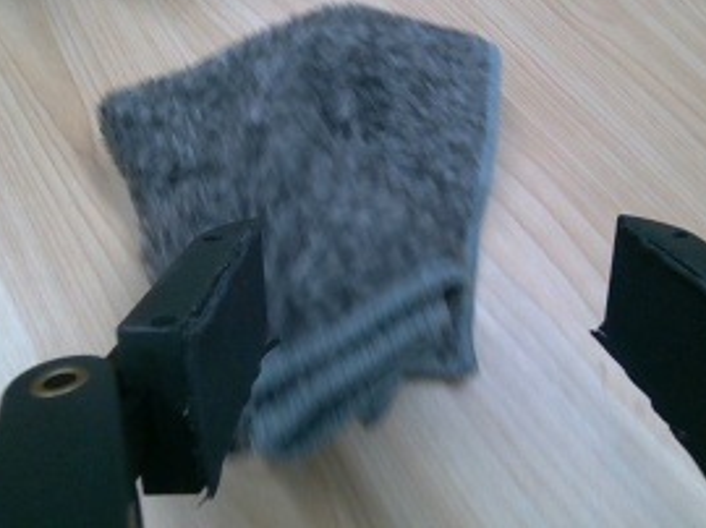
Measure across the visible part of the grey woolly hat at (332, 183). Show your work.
Actual span: about 11.9 cm
Endpoints: (269, 30), (414, 377)
Span in pixels = sqrt((414 - 269)^2 + (377 - 30)^2) = 376 px
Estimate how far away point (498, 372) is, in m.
0.180
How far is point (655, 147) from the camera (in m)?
0.239
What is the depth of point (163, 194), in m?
0.165
